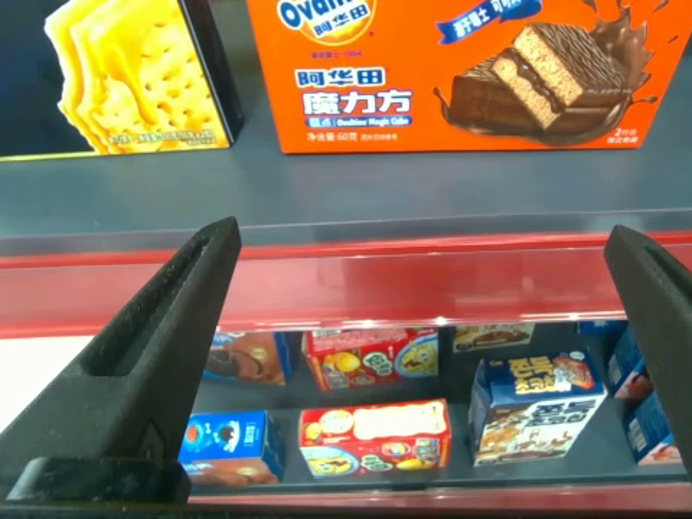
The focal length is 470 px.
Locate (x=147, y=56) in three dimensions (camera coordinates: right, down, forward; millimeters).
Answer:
(-83, -86, 208)

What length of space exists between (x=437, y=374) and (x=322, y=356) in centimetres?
14.0

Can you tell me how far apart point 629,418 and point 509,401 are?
200 mm

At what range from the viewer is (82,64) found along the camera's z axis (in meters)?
0.212

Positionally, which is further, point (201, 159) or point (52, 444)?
point (201, 159)

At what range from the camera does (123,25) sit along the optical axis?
7.82 inches

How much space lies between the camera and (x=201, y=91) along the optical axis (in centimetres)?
22.2

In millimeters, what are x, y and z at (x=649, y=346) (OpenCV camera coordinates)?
(68, 20, 100)

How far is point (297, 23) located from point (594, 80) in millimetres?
129

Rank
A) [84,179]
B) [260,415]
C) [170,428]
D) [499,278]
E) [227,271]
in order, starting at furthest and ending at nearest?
[260,415], [84,179], [499,278], [227,271], [170,428]

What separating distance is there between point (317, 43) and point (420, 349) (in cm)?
38.7

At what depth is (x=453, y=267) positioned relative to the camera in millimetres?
194

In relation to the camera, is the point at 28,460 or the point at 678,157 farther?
the point at 678,157

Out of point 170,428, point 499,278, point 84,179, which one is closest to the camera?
point 170,428

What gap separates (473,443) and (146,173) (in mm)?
402

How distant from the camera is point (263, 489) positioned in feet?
1.614

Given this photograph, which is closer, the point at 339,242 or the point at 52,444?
the point at 52,444

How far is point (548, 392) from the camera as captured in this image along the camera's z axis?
1.291 ft

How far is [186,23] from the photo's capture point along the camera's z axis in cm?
19.8

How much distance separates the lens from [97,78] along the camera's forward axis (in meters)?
0.217

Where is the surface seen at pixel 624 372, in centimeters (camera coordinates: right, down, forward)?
(30.7, 12.5, 49.6)

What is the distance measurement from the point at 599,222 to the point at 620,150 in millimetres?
52

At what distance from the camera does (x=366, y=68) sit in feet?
0.666
